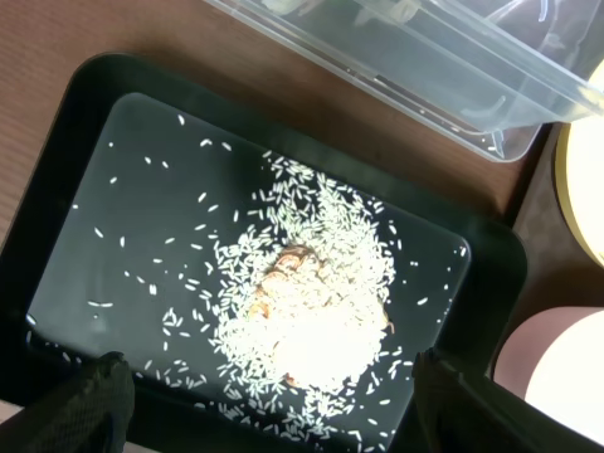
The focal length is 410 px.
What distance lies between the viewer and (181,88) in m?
0.218

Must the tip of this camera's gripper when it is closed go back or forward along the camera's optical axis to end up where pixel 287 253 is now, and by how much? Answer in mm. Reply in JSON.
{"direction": "forward", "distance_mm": 158}

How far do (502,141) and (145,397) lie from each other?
0.279 m

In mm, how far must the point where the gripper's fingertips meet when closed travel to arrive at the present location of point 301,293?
160

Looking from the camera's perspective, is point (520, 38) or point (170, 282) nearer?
point (170, 282)

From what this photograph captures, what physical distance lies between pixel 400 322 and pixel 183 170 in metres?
0.171

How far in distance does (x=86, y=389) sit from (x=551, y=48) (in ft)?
1.072

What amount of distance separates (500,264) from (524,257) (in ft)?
0.061

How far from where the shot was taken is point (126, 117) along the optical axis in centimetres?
23.2

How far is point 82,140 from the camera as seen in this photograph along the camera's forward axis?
8.73 inches

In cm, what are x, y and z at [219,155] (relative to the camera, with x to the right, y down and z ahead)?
(-5.0, -4.3, 24.4)

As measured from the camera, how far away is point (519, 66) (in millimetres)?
176

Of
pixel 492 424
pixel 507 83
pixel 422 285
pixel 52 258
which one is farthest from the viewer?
pixel 422 285

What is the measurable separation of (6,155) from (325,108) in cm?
19.2

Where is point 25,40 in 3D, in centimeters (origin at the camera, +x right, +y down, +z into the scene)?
(-16.0, -10.8, 22.3)

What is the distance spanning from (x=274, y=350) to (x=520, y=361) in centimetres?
15.1

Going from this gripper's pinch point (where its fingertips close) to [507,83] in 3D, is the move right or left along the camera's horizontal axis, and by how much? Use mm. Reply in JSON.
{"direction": "right", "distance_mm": 105}

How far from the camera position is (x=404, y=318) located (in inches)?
10.83

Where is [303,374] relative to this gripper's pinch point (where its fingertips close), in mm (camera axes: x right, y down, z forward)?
(9, 61, 167)

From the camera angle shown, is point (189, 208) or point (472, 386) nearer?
point (472, 386)

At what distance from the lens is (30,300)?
22.8 centimetres

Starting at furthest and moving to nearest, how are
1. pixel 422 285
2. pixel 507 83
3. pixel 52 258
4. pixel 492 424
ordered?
pixel 422 285
pixel 52 258
pixel 507 83
pixel 492 424

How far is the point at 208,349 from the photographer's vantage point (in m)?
0.250

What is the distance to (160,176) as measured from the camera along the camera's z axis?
0.783 ft

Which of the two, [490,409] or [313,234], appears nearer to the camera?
[490,409]

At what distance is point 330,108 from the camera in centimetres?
25.9

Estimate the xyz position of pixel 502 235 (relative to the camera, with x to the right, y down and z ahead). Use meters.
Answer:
(0.117, 0.006, 0.249)
